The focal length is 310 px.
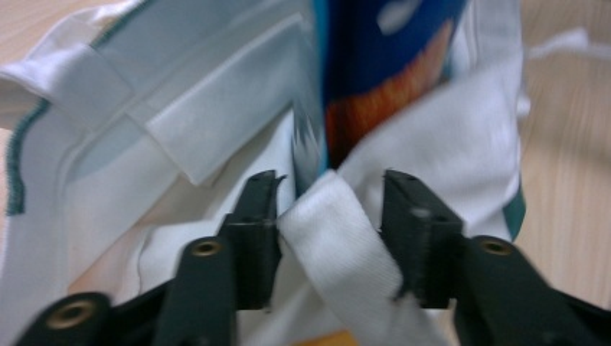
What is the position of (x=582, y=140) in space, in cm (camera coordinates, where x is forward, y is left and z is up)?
(22.5, -20.1, 2.4)

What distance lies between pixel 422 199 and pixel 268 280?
0.148 feet

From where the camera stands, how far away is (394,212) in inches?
3.53

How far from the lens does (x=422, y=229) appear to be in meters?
0.072

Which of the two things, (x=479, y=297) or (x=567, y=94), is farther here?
(x=567, y=94)

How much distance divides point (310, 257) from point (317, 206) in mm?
14

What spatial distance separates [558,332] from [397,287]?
0.123ft

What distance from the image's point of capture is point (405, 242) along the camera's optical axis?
80 millimetres

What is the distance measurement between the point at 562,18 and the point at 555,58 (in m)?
0.069

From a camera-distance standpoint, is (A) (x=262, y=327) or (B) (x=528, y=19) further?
(B) (x=528, y=19)

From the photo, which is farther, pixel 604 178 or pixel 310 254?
pixel 604 178

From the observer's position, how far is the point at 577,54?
0.276 metres

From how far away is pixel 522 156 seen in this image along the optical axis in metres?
0.215

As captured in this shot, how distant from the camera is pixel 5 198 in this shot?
0.191 meters

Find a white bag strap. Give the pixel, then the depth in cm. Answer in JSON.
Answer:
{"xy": [346, 253], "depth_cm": 8.5}

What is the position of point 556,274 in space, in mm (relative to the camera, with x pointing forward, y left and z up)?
(174, -141, -57)

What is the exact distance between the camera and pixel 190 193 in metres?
0.198

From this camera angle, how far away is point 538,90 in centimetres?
25.1
